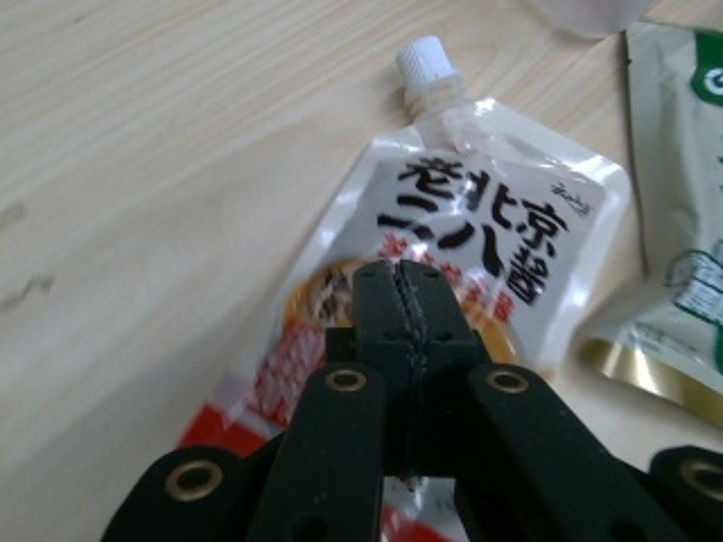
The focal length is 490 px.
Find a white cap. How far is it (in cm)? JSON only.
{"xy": [428, 68], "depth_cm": 17.8}
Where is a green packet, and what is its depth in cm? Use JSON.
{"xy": [717, 333], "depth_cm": 15.4}
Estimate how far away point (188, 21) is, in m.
0.195
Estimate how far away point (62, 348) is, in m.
0.148
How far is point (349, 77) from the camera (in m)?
0.192
